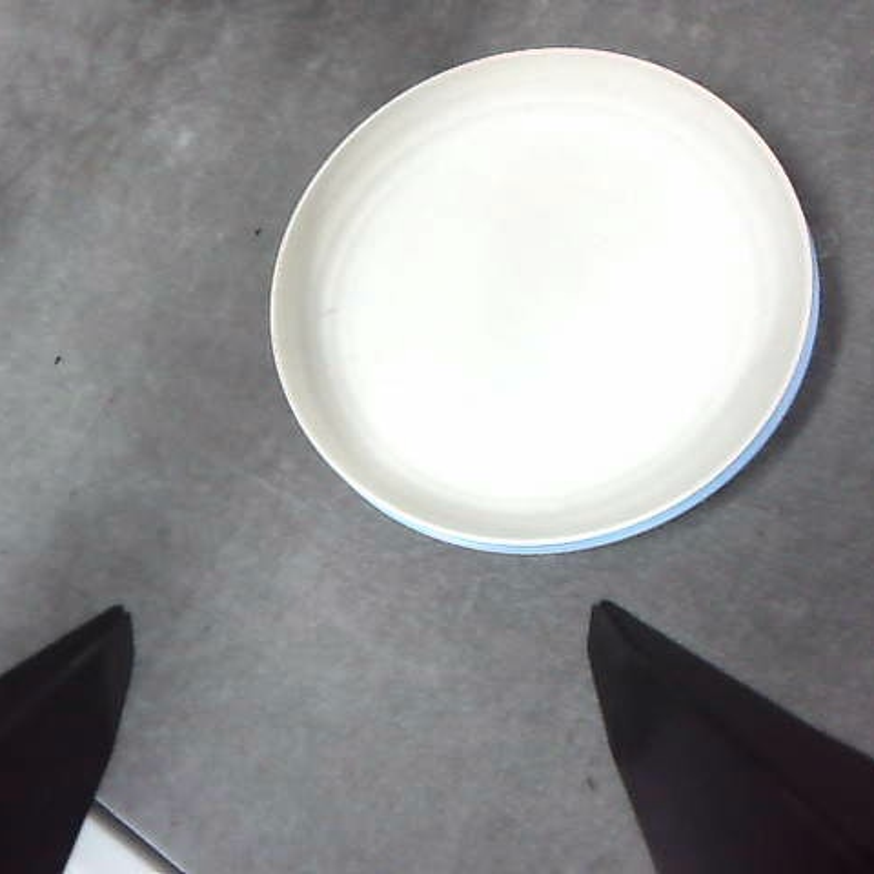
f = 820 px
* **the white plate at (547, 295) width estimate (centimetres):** 20
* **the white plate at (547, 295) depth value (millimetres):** 341
